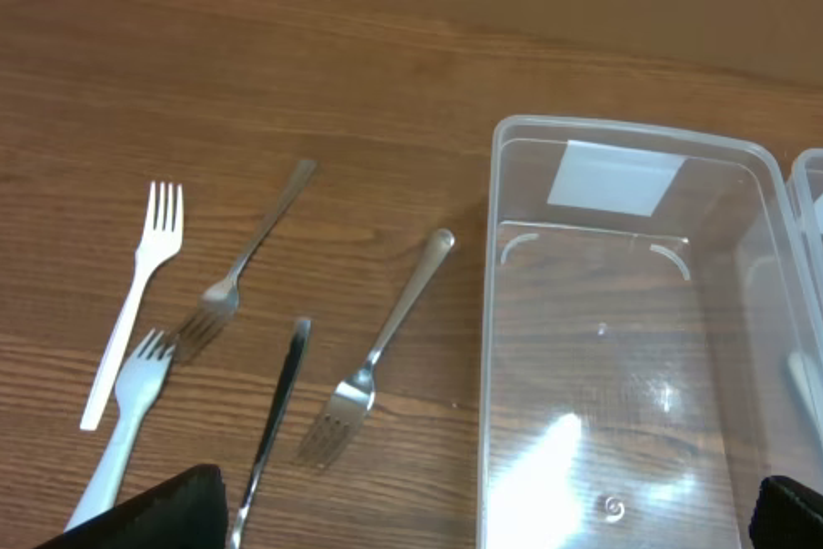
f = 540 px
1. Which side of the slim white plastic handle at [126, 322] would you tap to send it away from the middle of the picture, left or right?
right
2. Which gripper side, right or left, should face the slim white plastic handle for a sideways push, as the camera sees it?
left
